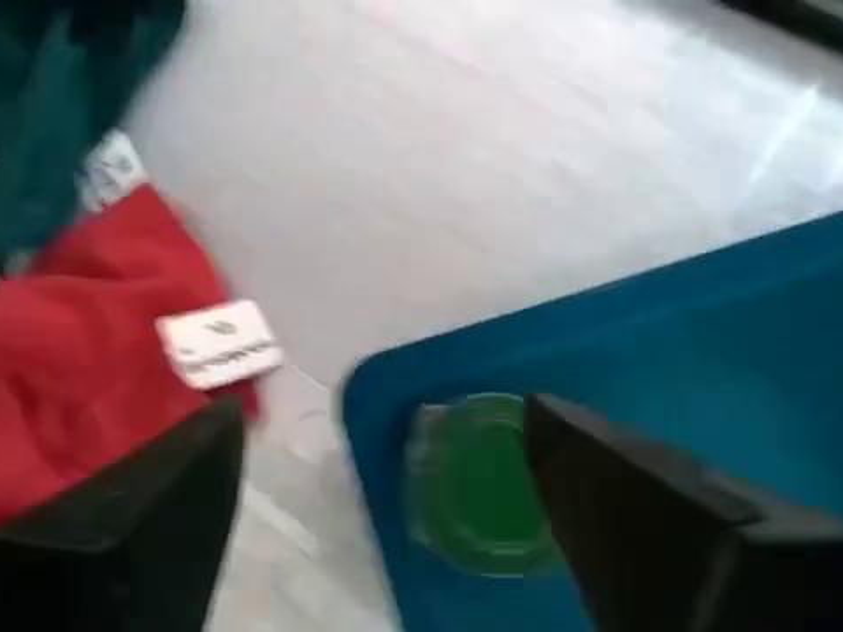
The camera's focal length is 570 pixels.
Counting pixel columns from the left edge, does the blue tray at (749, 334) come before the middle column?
no
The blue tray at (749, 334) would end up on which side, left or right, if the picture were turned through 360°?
right
